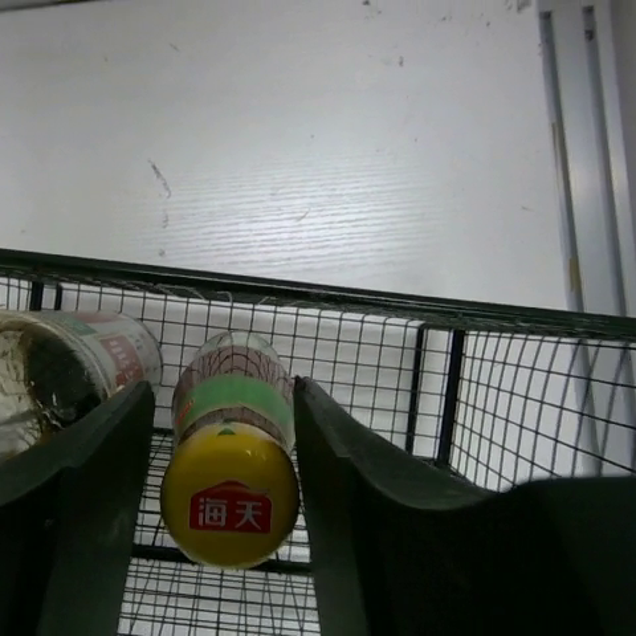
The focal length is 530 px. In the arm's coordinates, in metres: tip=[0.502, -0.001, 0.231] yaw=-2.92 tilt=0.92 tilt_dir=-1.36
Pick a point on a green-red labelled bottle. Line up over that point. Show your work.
Green-red labelled bottle: at (228, 444)
Where the gripper would land: (223, 387)
Gap right in the picture ~ 0.002 m
Gap up in the picture ~ -0.011 m
Picture right, in the arm's axes = (cos(yaw), sin(yaw)) = (cos(-2.92), sin(-2.92)) = (-0.976, -0.220)
Picture up, in the arm's axes = (-sin(yaw), cos(yaw)) = (0.220, -0.976)
Move = gap right * picture right + gap up * picture up = 0.002 * (-0.976, -0.220) + (-0.011) * (0.220, -0.976) = (-0.004, 0.010) m
Goal = tip + move = (0.502, -0.001) + (-0.004, 0.010) = (0.498, 0.009) m
Length of the move = sqrt((-0.004)**2 + 0.010**2) = 0.011 m
Lined up before moving (within 0.02 m)? 0.011 < 0.02, so yes
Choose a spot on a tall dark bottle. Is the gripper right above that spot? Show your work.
Tall dark bottle: at (13, 384)
Where the gripper would land: (223, 387)
Gap right in the picture ~ -0.050 m
Gap up in the picture ~ 0.004 m
Picture right, in the arm's axes = (cos(yaw), sin(yaw)) = (cos(-2.92), sin(-2.92)) = (-0.976, -0.220)
Picture up, in the arm's axes = (-sin(yaw), cos(yaw)) = (0.220, -0.976)
Move = gap right * picture right + gap up * picture up = -0.050 * (-0.976, -0.220) + 0.004 * (0.220, -0.976) = (0.050, 0.007) m
Goal = tip + move = (0.502, -0.001) + (0.050, 0.007) = (0.552, 0.006) m
Length of the move = sqrt(0.050**2 + 0.007**2) = 0.050 m
Lined up (within 0.02 m)? 0.050 >= 0.02, so no
